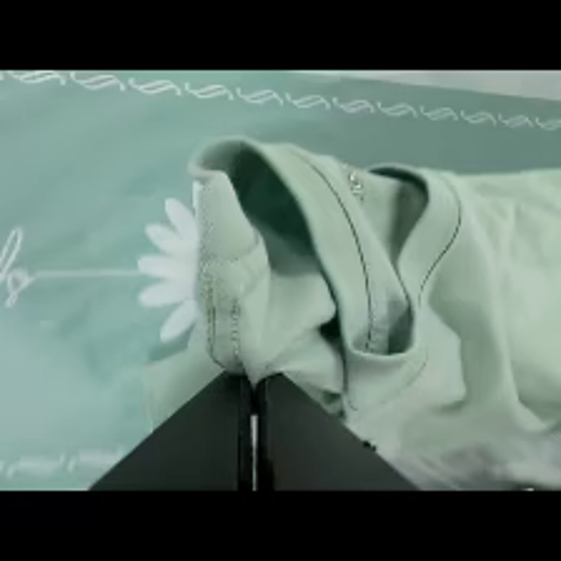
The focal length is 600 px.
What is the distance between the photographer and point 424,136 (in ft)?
1.449

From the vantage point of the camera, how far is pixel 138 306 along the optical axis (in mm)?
381

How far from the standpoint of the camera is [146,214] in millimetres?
380

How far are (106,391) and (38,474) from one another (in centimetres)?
6.4

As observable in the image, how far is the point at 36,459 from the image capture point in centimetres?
36.8

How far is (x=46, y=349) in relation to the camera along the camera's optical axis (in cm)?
36.6

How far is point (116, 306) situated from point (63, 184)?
0.266 feet

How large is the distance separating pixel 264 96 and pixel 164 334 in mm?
171

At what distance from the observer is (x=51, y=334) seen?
366 mm

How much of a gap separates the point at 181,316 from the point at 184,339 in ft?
0.050

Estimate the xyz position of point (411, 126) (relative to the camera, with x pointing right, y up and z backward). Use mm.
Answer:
(110, 119, -438)

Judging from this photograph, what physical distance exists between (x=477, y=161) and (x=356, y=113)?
0.105 metres

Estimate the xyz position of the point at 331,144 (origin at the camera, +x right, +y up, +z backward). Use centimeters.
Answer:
(4.9, 10.2, -41.9)

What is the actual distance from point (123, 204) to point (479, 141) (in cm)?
27.1

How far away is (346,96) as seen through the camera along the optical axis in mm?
421

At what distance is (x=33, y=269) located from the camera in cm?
36.1

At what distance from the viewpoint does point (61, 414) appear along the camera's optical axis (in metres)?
0.370

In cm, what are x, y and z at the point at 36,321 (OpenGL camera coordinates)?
(-13.6, -1.9, -36.3)
